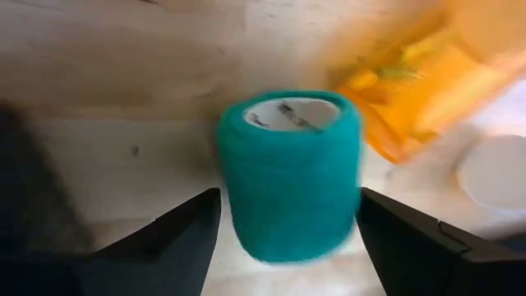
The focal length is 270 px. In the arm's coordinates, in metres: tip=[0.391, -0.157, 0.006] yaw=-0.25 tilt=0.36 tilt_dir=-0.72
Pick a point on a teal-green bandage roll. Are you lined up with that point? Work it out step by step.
Teal-green bandage roll: pixel (289, 132)
Going straight down, the gripper lands at: (289, 196)
Offset right in the image ≈ -0.010 m
Offset up in the image ≈ 0.039 m
Image right, in the arm's axes = (cos(yaw), sin(yaw)) = (cos(-0.25), sin(-0.25)) = (0.969, -0.247)
Image up, in the arm's axes = (-sin(yaw), cos(yaw)) = (0.247, 0.969)
Move = offset right · image right + offset up · image up = -0.010 · (0.969, -0.247) + 0.039 · (0.247, 0.969) = (0.000, 0.040) m
Goal = tip + move = (0.391, -0.157) + (0.000, 0.040) = (0.391, -0.117) m
Distance to move = √(0.000² + 0.040²) = 0.040 m
Lined up (within 0.02 m)? 0.040 ≥ 0.02, so no
